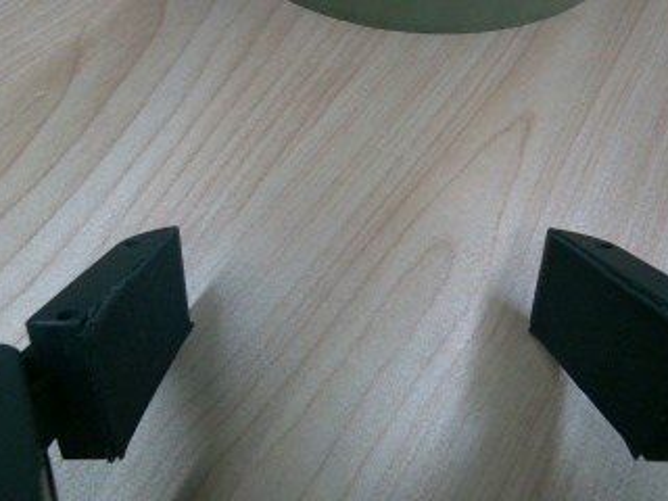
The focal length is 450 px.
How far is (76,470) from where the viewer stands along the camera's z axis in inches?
3.29

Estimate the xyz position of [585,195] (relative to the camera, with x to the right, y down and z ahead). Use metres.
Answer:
(0.066, -0.014, 0.119)

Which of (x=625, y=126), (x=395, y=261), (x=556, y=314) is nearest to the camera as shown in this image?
(x=556, y=314)

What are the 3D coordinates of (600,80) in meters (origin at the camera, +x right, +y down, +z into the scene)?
(0.080, -0.051, 0.137)

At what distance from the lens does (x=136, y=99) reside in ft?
0.428

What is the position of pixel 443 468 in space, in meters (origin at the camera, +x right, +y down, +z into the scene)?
(0.022, 0.043, 0.089)

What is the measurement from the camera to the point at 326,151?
4.84 inches

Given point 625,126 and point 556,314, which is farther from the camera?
point 625,126

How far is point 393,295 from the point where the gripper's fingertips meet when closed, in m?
0.011

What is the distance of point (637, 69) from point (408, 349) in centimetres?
11.6

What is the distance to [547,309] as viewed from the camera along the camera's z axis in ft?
0.283

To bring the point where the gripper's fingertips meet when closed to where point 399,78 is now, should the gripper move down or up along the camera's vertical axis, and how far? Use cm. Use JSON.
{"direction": "up", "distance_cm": 5.9}

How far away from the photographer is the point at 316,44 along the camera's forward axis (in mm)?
141

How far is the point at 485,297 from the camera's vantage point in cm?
10.5

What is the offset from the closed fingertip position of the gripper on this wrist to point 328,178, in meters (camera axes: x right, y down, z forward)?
(-0.009, -0.026, 0.005)

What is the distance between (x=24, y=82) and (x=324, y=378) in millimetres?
125

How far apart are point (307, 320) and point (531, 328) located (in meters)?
0.050

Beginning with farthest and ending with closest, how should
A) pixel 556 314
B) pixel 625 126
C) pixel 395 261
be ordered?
pixel 625 126, pixel 395 261, pixel 556 314

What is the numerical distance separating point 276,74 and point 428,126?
4.8 cm

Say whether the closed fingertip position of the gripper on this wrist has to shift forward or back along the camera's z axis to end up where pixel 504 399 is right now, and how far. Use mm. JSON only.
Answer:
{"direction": "back", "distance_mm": 19}

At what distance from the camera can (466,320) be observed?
0.103 m

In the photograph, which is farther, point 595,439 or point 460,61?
point 460,61

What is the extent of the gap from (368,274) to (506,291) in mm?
32

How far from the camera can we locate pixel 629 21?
149mm

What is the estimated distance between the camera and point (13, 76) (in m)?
0.134

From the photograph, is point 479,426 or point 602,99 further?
point 602,99

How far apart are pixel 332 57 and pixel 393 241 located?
0.214ft
